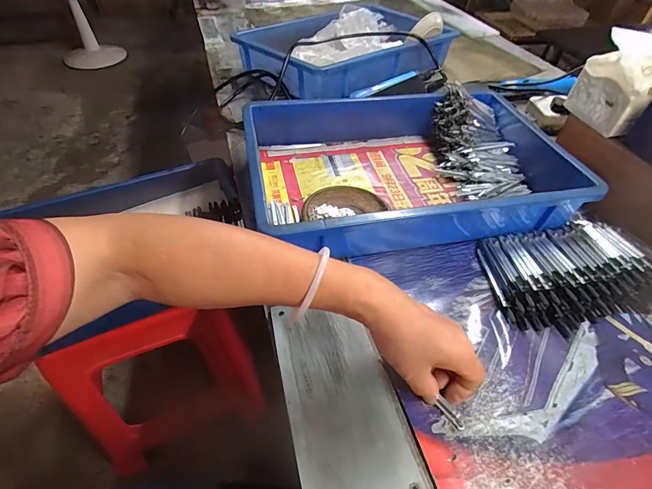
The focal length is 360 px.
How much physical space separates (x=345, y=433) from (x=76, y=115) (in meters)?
1.96

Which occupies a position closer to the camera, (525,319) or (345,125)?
(525,319)

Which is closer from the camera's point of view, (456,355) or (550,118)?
(456,355)

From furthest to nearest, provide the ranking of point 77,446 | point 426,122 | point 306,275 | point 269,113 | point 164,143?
point 164,143 → point 77,446 → point 426,122 → point 269,113 → point 306,275

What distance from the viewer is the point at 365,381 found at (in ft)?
1.12

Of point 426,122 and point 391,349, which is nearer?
point 391,349

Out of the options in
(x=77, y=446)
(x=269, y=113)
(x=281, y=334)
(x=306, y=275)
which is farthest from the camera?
(x=77, y=446)

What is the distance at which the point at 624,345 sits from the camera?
388 mm

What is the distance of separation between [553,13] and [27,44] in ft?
9.11

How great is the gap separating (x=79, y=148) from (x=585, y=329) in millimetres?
1875

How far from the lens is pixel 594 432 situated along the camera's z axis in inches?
12.84

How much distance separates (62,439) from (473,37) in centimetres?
149.3

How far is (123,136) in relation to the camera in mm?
1638

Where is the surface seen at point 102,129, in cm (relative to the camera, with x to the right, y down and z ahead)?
(-99.8, -51.2, 162.2)

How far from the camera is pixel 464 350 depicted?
29.3 centimetres

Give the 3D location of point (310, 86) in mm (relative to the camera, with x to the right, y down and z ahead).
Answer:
(-27, -279, 639)

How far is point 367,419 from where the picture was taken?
0.32m

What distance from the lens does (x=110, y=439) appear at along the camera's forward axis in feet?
2.30

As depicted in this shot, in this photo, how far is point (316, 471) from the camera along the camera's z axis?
0.947ft

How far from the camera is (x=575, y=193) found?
1.448 ft

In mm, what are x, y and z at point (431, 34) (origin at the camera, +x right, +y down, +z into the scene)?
(220, -435, 755)

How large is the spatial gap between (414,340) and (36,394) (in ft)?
3.57

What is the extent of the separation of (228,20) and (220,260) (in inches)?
39.35
